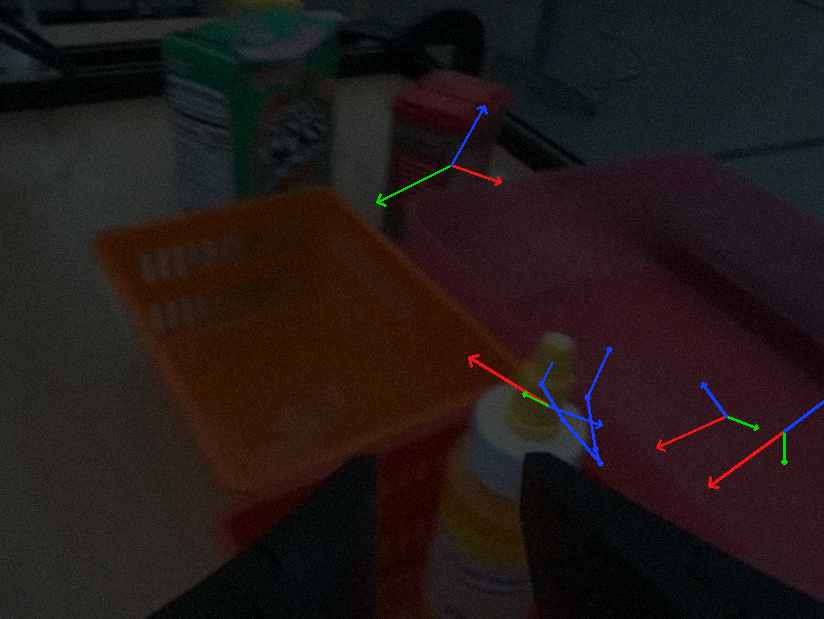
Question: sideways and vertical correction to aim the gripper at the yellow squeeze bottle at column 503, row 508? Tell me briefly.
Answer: About 19 millimetres to the right and 37 millimetres down.

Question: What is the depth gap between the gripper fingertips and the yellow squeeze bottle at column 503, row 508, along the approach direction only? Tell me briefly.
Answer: Approx. 50 millimetres.

